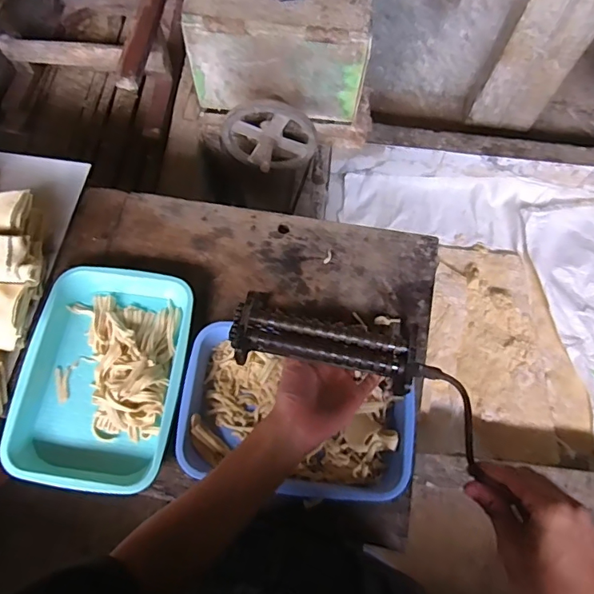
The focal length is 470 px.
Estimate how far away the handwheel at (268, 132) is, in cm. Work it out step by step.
Edges: (220, 136), (316, 136)
Real span ≈ 20.0 cm
Apparent span = 316 - 220 = 96 px
Distance = focal length × real span / apparent span = 470 × 20.0 / 96 = 97.9 cm
